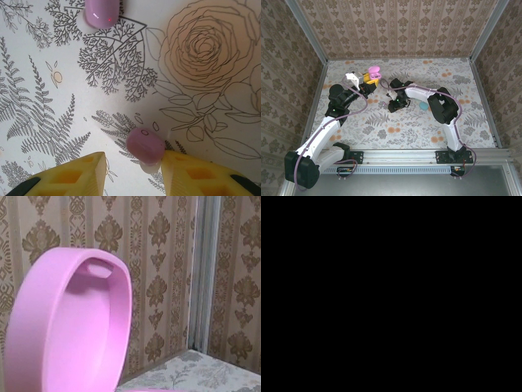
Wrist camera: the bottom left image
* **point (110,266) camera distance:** 4 inches
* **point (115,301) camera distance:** 4 inches
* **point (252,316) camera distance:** 34 inches
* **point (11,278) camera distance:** 24 inches
